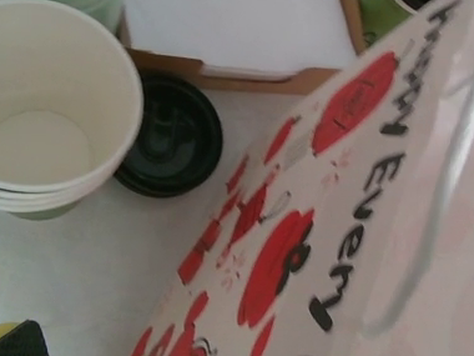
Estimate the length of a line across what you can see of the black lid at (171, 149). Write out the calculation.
Real size ≈ 8.8 cm
Opposite edges: (159, 196), (190, 84)
Size in the image = √((190 - 159)² + (196 - 84)²) = 116 px
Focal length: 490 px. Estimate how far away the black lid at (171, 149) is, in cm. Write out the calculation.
Distance from the camera = focal length × real size / size in the image = 490 × 8.8 / 116 = 37.2 cm
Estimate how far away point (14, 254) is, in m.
0.325
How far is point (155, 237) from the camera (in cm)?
36.7
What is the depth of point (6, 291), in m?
0.318
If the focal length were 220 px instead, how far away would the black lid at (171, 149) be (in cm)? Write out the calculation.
Distance from the camera = focal length × real size / size in the image = 220 × 8.8 / 116 = 16.7 cm
